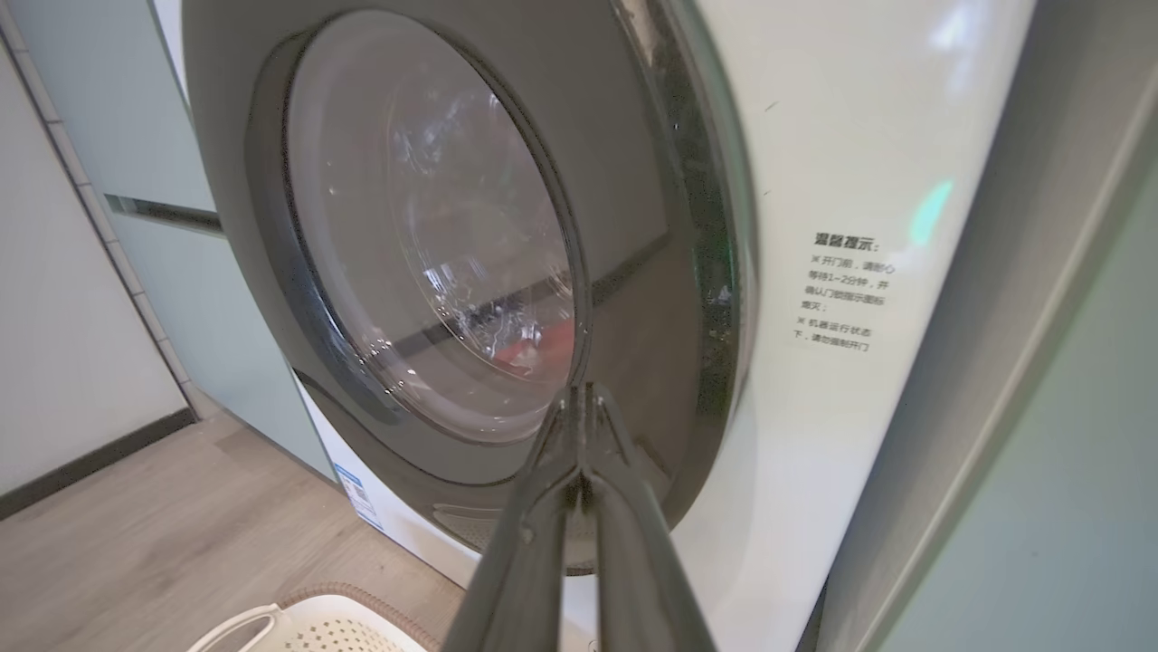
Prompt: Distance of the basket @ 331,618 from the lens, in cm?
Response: Approx. 46.5 centimeters

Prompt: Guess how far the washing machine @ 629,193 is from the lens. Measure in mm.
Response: Approx. 159 millimeters

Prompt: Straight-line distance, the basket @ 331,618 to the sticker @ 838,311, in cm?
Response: Approx. 56.9 centimeters

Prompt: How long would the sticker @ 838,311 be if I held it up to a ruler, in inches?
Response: Approx. 2.0 inches

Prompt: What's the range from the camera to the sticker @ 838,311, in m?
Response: Approx. 0.183 meters

